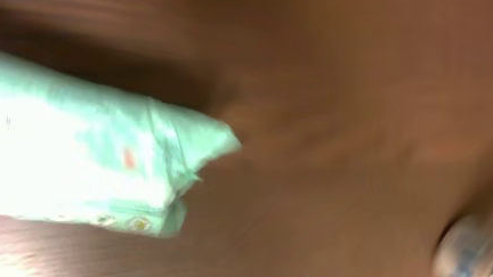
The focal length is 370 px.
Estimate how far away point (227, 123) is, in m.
0.239
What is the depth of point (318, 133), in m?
0.275
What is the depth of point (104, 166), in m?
0.175
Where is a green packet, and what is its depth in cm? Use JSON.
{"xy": [55, 147], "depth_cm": 16.7}
